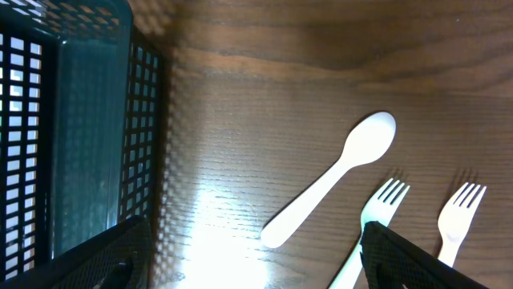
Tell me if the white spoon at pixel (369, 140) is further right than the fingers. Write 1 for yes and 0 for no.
1
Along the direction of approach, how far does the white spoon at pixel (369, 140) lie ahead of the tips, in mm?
Roughly 136 mm
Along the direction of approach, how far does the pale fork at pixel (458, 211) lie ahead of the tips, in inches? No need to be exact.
Roughly 4 in
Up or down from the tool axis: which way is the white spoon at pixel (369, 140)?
Down
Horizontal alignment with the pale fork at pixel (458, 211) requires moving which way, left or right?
Right
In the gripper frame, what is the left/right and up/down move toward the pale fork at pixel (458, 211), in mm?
Right: 179 mm / down: 77 mm
